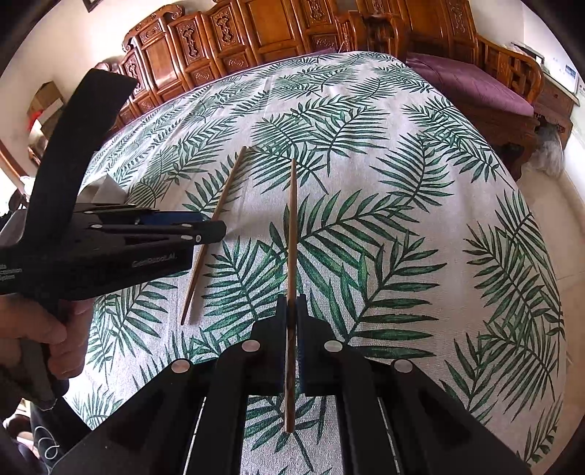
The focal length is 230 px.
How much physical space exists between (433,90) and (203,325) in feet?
1.51

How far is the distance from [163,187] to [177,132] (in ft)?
0.59

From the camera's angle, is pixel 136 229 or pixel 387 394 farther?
pixel 136 229

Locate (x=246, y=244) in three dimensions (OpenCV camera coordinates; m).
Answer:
(-0.037, -0.001, 0.181)

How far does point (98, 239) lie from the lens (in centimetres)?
6.9

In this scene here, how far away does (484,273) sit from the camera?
0.395 feet

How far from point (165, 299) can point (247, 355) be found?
0.456 ft

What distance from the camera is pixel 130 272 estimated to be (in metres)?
0.08

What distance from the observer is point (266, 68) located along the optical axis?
17.76 inches

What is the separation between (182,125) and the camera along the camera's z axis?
1.221ft

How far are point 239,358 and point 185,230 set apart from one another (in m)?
0.09

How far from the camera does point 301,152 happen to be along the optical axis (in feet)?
0.74

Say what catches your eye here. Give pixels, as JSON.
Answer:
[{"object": "purple-cushioned bench", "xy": [471, 84]}]

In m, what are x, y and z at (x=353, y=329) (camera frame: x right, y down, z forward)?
(0.039, 0.052, 0.130)

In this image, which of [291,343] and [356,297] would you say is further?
[356,297]

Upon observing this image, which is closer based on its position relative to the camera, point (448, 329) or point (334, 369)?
point (334, 369)

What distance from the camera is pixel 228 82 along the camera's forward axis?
0.46 metres

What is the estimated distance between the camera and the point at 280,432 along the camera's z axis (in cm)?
10.5
